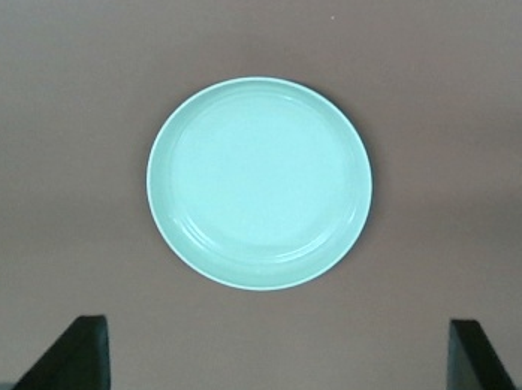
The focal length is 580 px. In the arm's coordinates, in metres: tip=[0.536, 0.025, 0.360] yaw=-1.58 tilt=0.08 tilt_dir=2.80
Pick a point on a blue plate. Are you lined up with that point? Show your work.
Blue plate: pixel (261, 171)
Going straight down, the gripper lands at: (316, 111)
Error right in the picture ≈ -0.052 m
Error up in the picture ≈ -0.055 m
Picture right, in the arm's axes = (cos(yaw), sin(yaw)) = (cos(-1.58), sin(-1.58)) = (-0.009, -1.000)
Picture up, in the arm's axes = (-sin(yaw), cos(yaw)) = (1.000, -0.009)
Move = error right × picture right + error up × picture up = -0.052 × (-0.009, -1.000) + (-0.055) × (1.000, -0.009) = (-0.055, 0.052) m
Target = tip + move = (0.536, 0.025) + (-0.055, 0.052) = (0.481, 0.077) m
Distance to move = √((-0.055)² + 0.052²) = 0.076 m
Lined up (within 0.02 m)? 0.076 ≥ 0.02, so no
